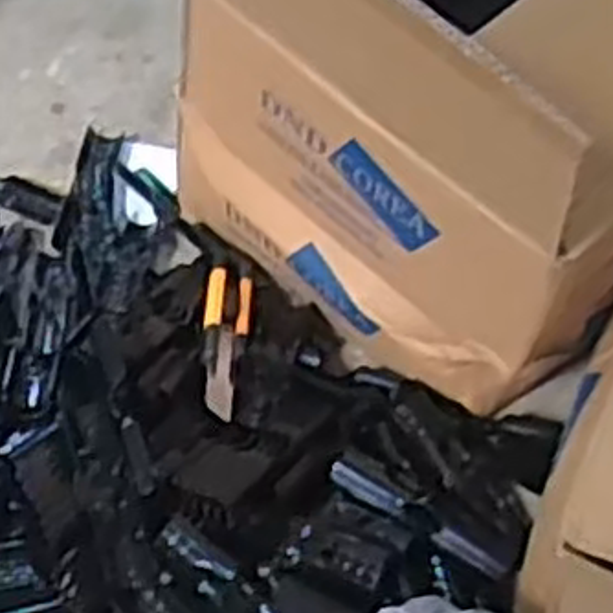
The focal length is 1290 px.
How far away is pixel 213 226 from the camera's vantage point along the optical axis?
989 mm

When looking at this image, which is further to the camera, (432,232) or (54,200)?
(54,200)

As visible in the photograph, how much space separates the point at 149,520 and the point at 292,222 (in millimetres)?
226

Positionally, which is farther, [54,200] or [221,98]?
[54,200]

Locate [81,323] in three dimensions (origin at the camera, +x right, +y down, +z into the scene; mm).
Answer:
(-159, 12, 910)

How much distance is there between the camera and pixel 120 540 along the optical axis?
80.5 centimetres

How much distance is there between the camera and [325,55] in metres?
0.727

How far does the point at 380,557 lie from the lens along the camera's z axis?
0.800 meters

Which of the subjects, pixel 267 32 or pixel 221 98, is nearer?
pixel 267 32

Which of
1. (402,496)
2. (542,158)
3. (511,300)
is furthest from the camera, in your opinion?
(402,496)

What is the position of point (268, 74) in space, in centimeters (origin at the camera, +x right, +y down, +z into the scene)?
(-2.4, -14.6, 80.5)

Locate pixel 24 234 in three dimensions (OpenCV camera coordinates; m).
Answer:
(-0.216, -0.056, 0.984)

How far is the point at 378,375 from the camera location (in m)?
0.922

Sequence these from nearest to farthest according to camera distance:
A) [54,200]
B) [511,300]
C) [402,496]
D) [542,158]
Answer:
[542,158]
[511,300]
[402,496]
[54,200]

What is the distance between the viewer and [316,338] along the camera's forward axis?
938 mm

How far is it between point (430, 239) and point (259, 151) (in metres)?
0.151

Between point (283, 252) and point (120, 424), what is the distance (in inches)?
6.78

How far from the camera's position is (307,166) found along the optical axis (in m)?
0.837

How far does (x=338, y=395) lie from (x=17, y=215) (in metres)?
0.297

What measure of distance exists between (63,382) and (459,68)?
375mm

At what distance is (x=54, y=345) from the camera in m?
0.892

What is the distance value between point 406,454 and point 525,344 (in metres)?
0.140

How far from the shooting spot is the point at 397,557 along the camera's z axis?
80.6 centimetres
